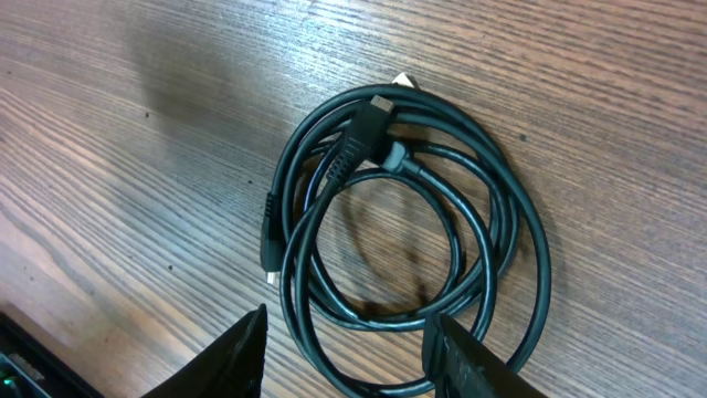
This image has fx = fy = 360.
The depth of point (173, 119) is 23.8 centimeters.
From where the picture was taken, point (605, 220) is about 15.2 centimeters away.
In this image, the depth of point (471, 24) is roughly 16.1 centimeters.
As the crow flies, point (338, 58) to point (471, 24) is 6.6 centimeters.
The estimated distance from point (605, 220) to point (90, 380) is 42.3 centimeters.
